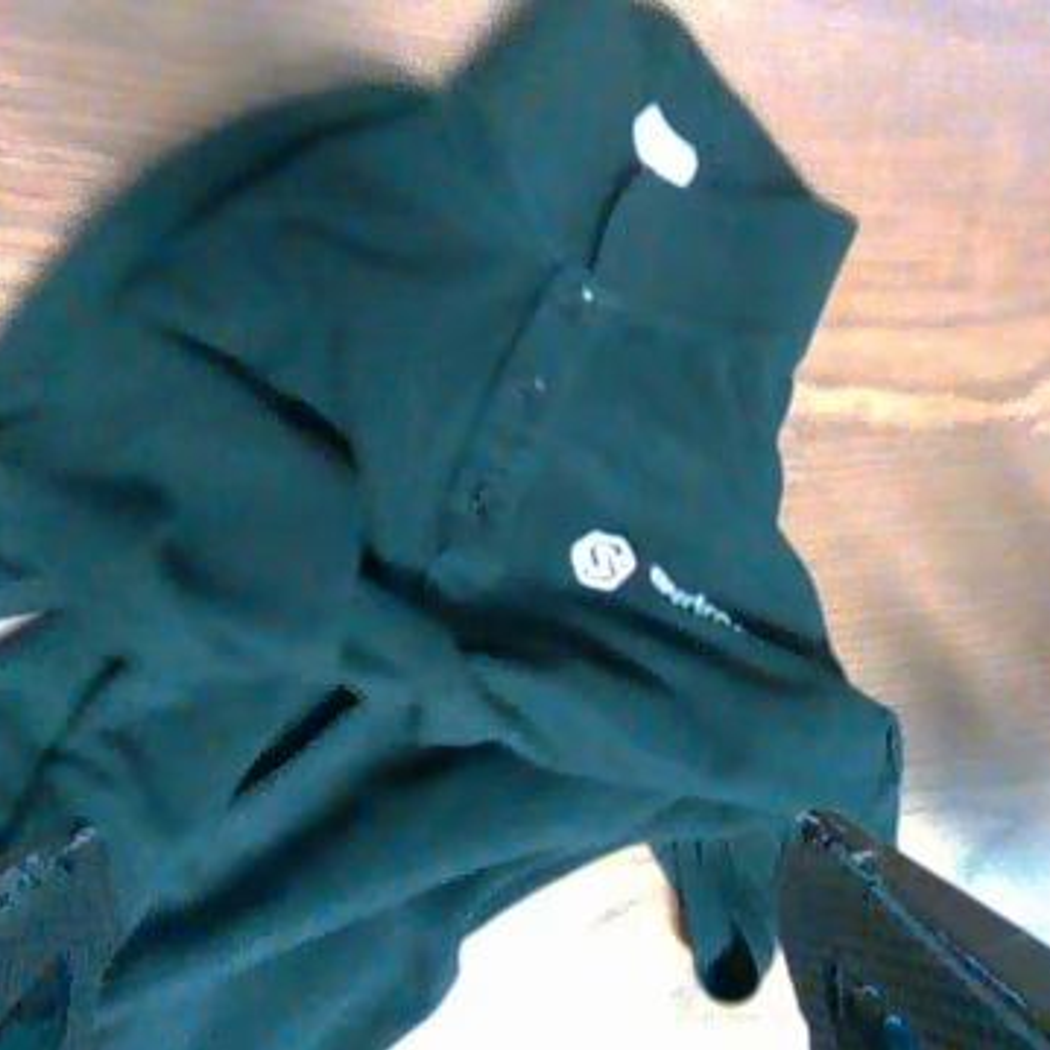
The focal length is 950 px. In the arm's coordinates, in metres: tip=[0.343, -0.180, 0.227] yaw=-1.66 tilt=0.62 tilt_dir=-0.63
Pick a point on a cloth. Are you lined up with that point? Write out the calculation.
Cloth: at (346, 463)
Where the gripper would land if it went straight down: (215, 677)
Gap right in the picture ≈ 0.042 m
Gap up in the picture ≈ 0.068 m
Picture right, in the arm's axes = (cos(yaw), sin(yaw)) = (cos(-1.66), sin(-1.66)) = (-0.089, -0.996)
Picture up, in the arm's axes = (-sin(yaw), cos(yaw)) = (0.996, -0.089)
Move = gap right × picture right + gap up × picture up = 0.042 × (-0.089, -0.996) + 0.068 × (0.996, -0.089) = (0.064, -0.048) m
New position = tip + move = (0.343, -0.180) + (0.064, -0.048) = (0.407, -0.228) m
Distance to move = √(0.064² + (-0.048)²) = 0.080 m
Lined up (within 0.02 m)? 0.080 ≥ 0.02, so no
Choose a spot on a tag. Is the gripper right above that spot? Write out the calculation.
Tag: at (665, 150)
Where the gripper would land if it went straight down: (215, 677)
Gap right in the picture ≈ 0.174 m
Gap up in the picture ≈ 0.203 m
Picture right, in the arm's axes = (cos(yaw), sin(yaw)) = (cos(-1.66), sin(-1.66)) = (-0.089, -0.996)
Picture up, in the arm's axes = (-sin(yaw), cos(yaw)) = (0.996, -0.089)
Move = gap right × picture right + gap up × picture up = 0.174 × (-0.089, -0.996) + 0.203 × (0.996, -0.089) = (0.187, -0.191) m
New position = tip + move = (0.343, -0.180) + (0.187, -0.191) = (0.530, -0.371) m
Distance to move = √(0.187² + (-0.191)²) = 0.267 m
Lined up (within 0.02 m)? 0.267 ≥ 0.02, so no
